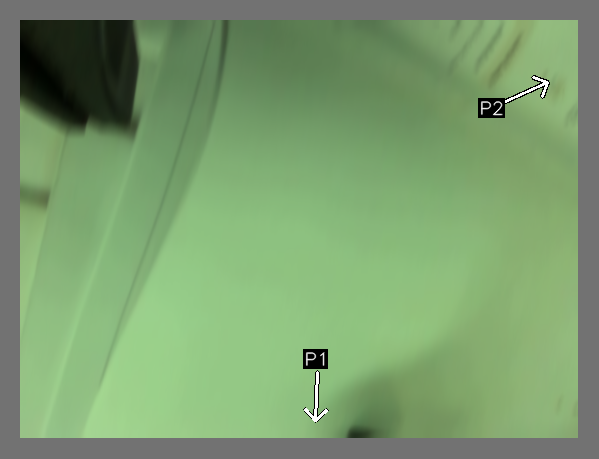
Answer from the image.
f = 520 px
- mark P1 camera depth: 0.190 m
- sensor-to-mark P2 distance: 0.227 m
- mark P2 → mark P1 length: 0.169 m
